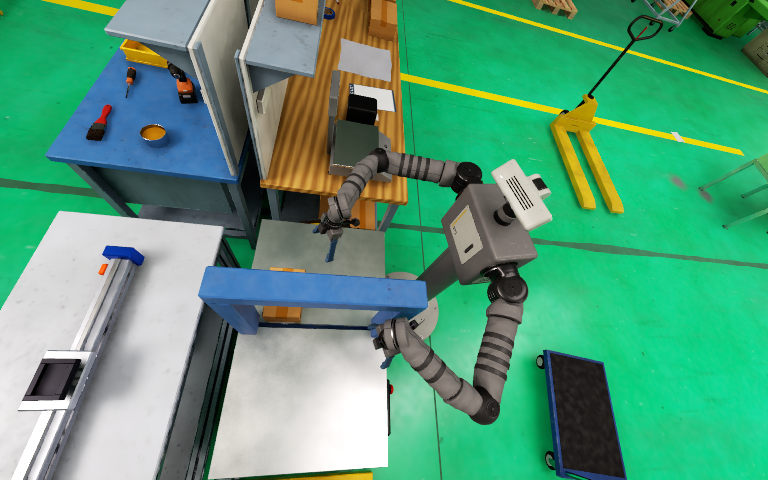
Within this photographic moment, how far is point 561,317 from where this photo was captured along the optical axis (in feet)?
8.050

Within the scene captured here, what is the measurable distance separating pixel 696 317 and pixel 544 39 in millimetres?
4571

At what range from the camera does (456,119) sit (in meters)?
3.328

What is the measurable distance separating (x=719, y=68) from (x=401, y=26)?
289.41 inches

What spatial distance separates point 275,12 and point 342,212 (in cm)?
76.6

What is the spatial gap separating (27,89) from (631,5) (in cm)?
1056.3

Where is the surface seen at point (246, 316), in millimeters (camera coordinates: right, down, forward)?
(-447, 249, 946)

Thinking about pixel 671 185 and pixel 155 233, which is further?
pixel 671 185

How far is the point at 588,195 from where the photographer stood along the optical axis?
3.133 metres

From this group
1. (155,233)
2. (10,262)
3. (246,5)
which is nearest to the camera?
(155,233)

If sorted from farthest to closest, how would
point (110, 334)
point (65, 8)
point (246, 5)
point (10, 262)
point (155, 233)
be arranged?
point (65, 8), point (10, 262), point (246, 5), point (155, 233), point (110, 334)

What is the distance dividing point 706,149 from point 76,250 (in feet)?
23.176

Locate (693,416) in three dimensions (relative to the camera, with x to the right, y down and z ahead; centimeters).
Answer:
(247.1, 140.9, 232.4)

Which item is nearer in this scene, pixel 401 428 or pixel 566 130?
pixel 401 428

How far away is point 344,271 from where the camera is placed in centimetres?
135.9

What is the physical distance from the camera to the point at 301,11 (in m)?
1.014

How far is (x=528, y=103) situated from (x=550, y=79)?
0.888 meters

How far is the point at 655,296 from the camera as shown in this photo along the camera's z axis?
2814mm

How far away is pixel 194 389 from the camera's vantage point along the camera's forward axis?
146.4 centimetres

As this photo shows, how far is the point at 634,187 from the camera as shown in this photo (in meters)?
3.544

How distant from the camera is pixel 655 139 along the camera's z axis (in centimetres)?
419.8

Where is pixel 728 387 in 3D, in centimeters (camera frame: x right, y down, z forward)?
(299.6, 128.3, 253.1)

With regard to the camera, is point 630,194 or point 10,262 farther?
point 630,194
